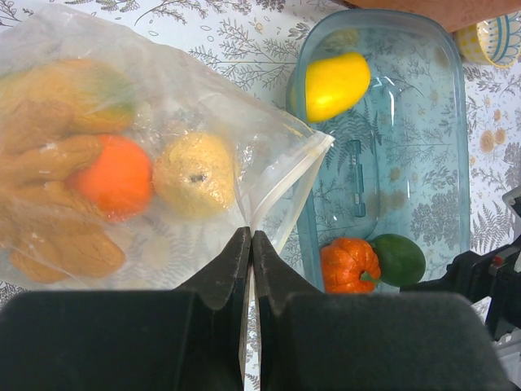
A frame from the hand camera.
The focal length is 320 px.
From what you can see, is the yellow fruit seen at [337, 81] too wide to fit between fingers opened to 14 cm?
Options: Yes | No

No

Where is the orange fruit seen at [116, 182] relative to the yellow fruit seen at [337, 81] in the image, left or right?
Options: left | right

left

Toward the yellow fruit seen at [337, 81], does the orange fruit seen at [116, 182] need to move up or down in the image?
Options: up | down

up

